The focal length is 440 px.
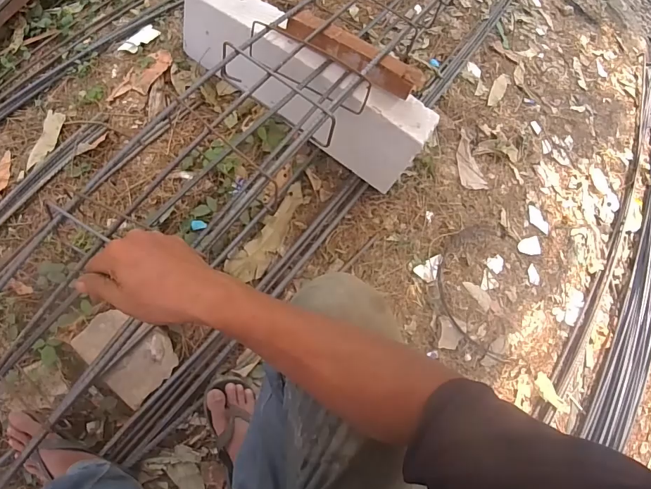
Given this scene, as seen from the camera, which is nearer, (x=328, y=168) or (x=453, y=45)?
(x=328, y=168)

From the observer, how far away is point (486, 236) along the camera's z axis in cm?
100.0

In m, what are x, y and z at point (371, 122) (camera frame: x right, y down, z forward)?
(0.091, -0.235, 0.818)

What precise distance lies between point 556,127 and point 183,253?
1252 mm

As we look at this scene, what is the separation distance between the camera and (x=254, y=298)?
357mm

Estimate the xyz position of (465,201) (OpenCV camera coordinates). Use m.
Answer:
(0.341, -0.100, 1.016)

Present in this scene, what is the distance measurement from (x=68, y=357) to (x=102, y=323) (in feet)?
0.32

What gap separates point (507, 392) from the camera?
2.930ft

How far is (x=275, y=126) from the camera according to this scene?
92.9 cm

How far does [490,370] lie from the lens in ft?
2.96

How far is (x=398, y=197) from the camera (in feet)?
3.15

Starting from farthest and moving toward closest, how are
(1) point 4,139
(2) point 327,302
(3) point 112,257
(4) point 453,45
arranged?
(4) point 453,45 > (1) point 4,139 > (2) point 327,302 > (3) point 112,257

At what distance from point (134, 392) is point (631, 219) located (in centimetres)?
146.7

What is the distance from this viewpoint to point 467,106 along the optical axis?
1122mm

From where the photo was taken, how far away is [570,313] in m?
1.01

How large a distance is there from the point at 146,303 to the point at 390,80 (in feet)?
1.94

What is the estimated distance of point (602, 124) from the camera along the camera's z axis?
1.29m

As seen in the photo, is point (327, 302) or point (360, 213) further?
point (360, 213)

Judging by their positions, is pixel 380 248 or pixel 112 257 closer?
pixel 112 257

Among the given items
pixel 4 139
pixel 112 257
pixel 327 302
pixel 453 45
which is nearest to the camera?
pixel 112 257

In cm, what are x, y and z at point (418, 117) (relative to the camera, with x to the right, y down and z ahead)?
(17.9, -23.7, 78.3)

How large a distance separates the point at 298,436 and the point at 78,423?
0.44 metres

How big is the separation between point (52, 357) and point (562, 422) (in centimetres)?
112.3
